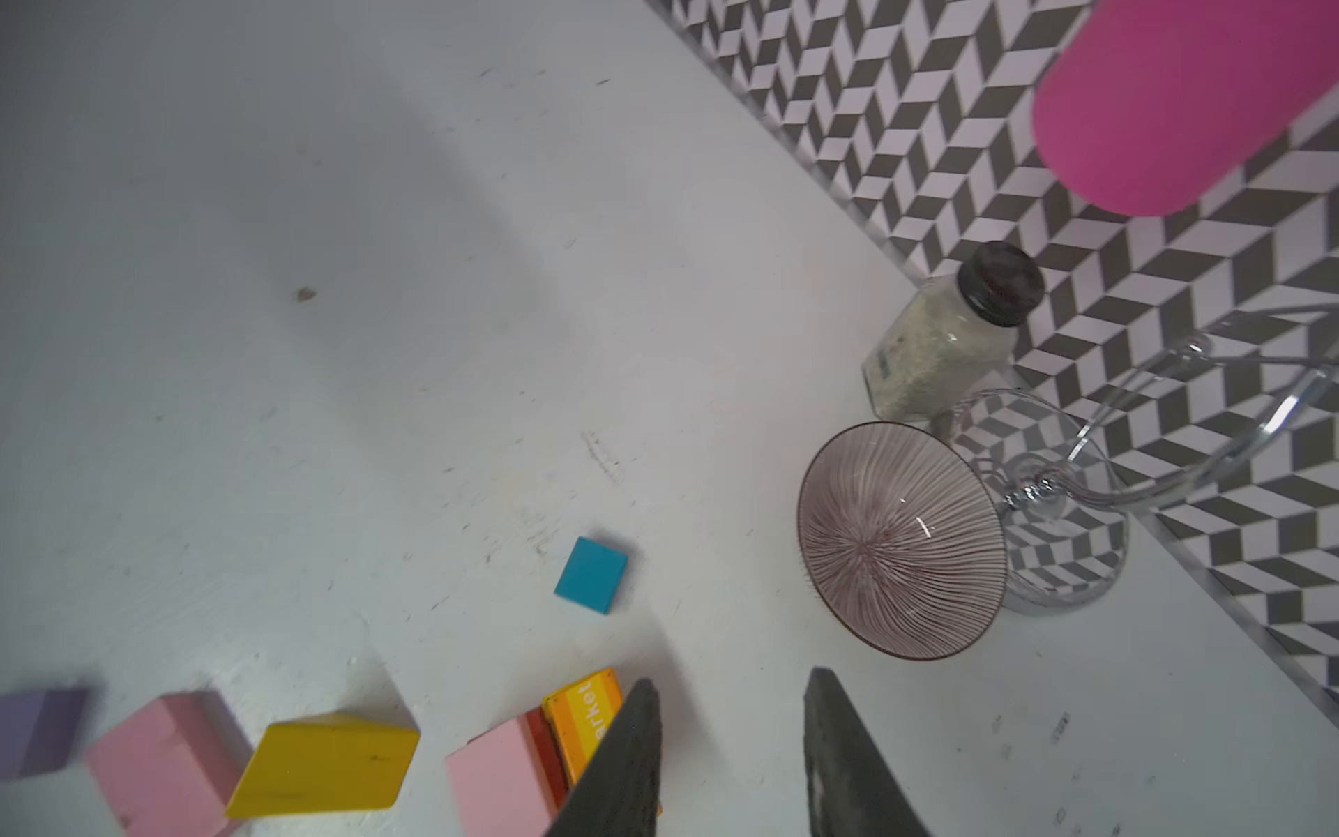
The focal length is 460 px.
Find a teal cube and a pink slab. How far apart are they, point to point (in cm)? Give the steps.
Teal cube: at (593, 573), depth ≈ 24.3 cm
Pink slab: at (504, 806), depth ≈ 18.1 cm
Gap in the image plane ≈ 7.1 cm
Depth gap = 24.3 - 18.1 = 6.2 cm
Total distance = √(gap in the image plane² + depth gap²) = √(7.1² + 6.2²) = 9.4 cm
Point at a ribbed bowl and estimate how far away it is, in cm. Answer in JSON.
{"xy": [899, 521], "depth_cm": 27.4}
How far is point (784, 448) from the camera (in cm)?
30.6
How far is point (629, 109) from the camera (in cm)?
40.7
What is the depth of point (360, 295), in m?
0.297
